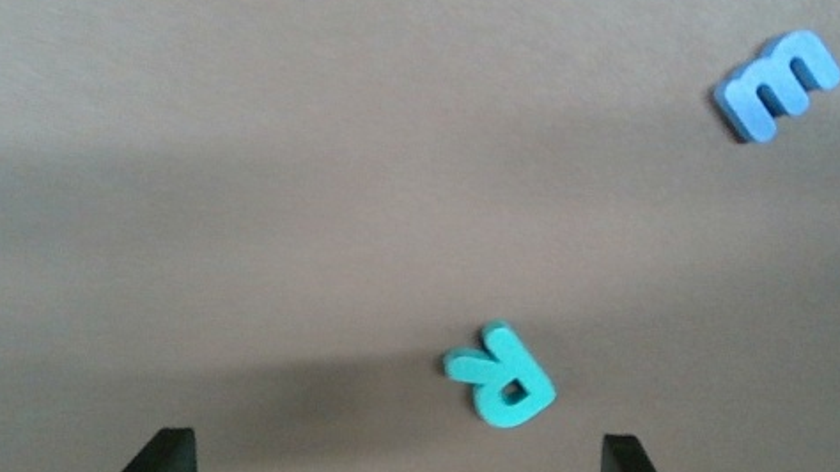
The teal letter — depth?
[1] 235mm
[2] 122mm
[1] 235mm
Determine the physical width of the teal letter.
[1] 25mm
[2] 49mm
[1] 25mm
